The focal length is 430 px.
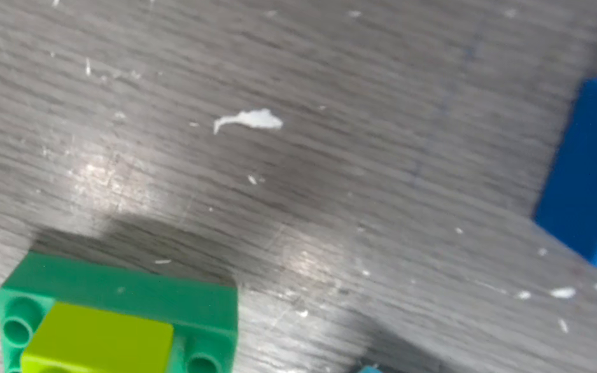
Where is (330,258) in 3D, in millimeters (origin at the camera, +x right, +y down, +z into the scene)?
(7, 18, 121)

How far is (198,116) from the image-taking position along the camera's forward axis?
10.3cm

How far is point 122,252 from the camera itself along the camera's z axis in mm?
113

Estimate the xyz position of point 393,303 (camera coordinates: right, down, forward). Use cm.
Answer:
(2.3, 2.9, 12.7)

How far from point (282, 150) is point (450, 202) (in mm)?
41

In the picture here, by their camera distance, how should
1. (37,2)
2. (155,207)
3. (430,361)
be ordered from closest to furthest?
(37,2), (155,207), (430,361)

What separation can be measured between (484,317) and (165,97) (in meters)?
0.098

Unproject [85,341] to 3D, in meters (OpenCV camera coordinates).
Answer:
(-0.047, 0.033, 0.086)

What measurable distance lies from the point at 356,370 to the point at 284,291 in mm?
32

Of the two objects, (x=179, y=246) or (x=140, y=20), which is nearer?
(x=140, y=20)

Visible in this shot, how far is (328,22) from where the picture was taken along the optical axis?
100mm

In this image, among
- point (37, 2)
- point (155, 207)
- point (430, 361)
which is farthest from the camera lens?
point (430, 361)

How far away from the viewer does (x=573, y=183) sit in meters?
0.110

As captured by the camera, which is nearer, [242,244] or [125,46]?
[125,46]

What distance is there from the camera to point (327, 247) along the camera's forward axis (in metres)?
0.119

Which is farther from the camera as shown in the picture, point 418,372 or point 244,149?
point 418,372

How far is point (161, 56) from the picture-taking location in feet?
0.319

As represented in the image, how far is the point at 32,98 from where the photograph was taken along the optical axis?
96 mm

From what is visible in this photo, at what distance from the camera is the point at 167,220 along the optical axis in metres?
0.112

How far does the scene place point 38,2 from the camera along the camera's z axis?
0.290ft

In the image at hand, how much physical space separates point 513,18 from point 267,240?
6.8cm

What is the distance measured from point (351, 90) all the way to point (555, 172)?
0.046m

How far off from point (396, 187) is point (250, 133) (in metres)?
0.037
